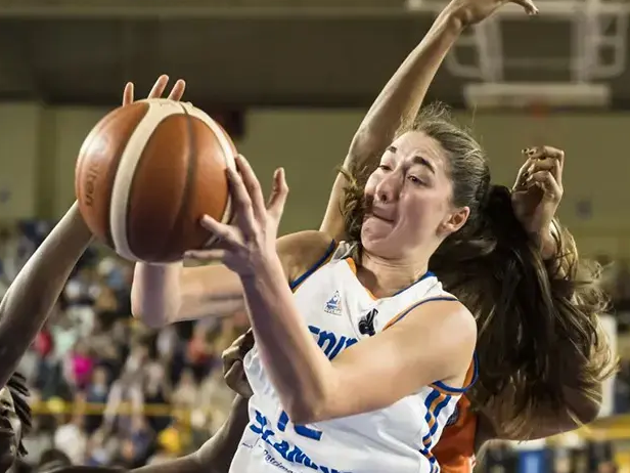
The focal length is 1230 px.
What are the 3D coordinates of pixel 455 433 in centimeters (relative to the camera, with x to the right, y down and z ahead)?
(36, 51, 317)

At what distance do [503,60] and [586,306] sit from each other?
10.5 metres

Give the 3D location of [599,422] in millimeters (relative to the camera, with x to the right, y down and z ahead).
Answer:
(2523, 1644, 10823)

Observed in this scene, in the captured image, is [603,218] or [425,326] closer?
[425,326]

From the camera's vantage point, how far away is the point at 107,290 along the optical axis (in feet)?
42.7

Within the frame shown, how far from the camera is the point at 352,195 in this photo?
2931 millimetres

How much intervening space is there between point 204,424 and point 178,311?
8.26 meters

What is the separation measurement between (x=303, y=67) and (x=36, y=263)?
13053mm

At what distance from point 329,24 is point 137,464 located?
7016mm

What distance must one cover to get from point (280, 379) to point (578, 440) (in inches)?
353

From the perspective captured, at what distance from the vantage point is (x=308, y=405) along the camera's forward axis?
2117 millimetres

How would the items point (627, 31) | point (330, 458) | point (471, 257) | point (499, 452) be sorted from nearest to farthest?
point (330, 458) < point (471, 257) < point (499, 452) < point (627, 31)

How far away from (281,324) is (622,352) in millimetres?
10352

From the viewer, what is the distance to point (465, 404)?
3.17 metres

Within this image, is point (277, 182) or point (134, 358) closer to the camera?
point (277, 182)

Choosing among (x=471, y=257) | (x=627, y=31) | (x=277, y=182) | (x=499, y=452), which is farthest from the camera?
(x=627, y=31)

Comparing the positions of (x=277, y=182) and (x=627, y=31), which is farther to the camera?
(x=627, y=31)

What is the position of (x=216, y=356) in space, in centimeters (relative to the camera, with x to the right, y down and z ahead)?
(-94, 114, 1168)

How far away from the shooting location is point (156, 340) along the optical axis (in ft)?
39.1

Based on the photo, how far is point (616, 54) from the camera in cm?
1383

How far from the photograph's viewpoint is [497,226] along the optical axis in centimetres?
314

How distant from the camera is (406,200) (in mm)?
2594

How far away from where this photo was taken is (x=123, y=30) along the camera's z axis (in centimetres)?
1552
